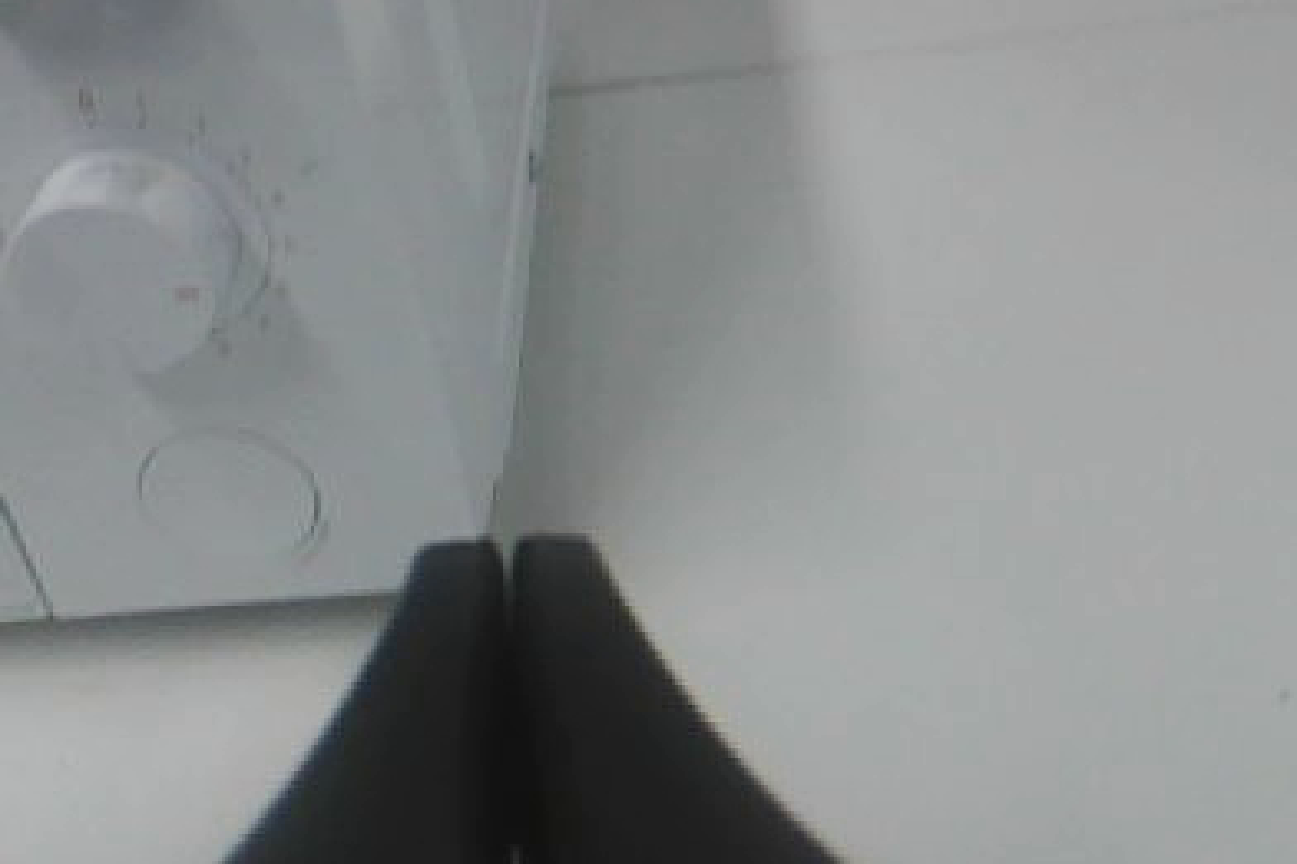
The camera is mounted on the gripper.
(1) The button located at (229, 491) less wide than 50 mm?
Solution: yes
(2) What's the z-distance of the button located at (229, 491) from the camera? Reply in plain English.
Solution: The button located at (229, 491) sits about 324 mm away.
